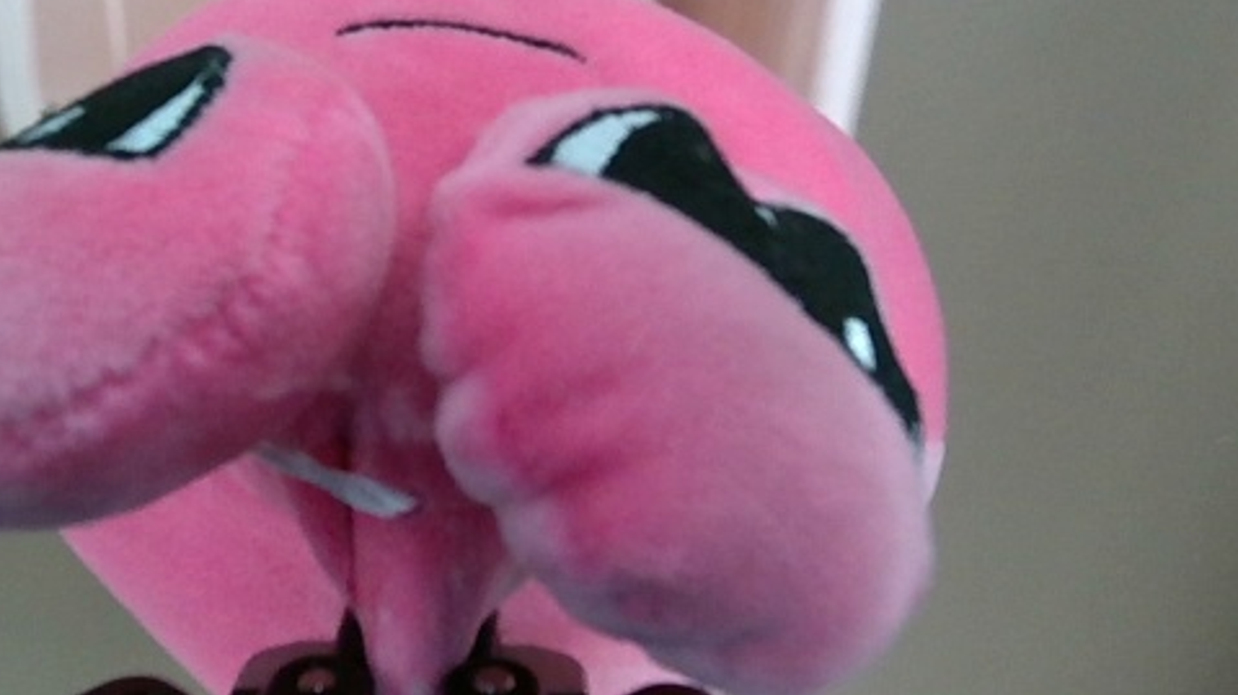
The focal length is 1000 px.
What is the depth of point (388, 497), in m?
0.111
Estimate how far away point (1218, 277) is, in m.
0.417
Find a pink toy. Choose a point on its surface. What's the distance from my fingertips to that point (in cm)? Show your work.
Where the fingertips would meet: at (436, 610), depth: about 16.4 cm
Pink toy: at (440, 295), depth: about 9.7 cm
Ahead = object depth - fingertip depth = 9.7 - 16.4 = -6.7 cm
Right of the fingertips: about 0.5 cm
Down from the fingertips: about -5.5 cm
Total distance = sqrt(ahead^2 + right^2 + down^2) = sqrt((-6.7)^2 + 0.5^2 + (-5.5)^2) = 8.7 cm
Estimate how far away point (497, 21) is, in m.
0.131
